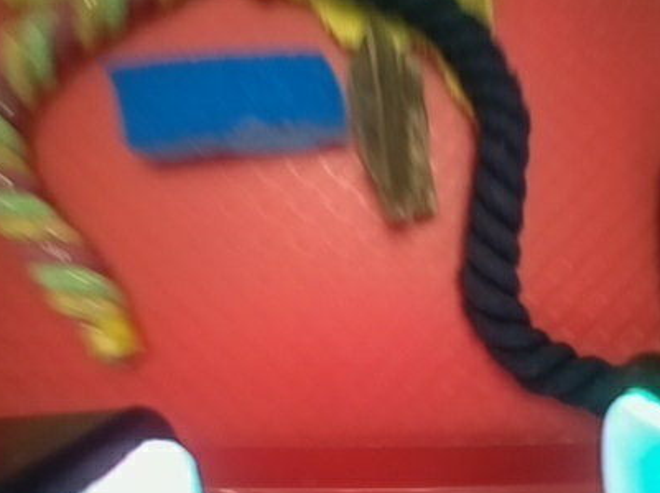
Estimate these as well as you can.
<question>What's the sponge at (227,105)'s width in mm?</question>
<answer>30 mm, roughly.</answer>
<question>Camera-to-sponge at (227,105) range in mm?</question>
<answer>162 mm or so.</answer>
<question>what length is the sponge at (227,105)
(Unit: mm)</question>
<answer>It's about 68 mm long.</answer>
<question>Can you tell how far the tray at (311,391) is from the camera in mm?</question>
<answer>170 mm, roughly.</answer>
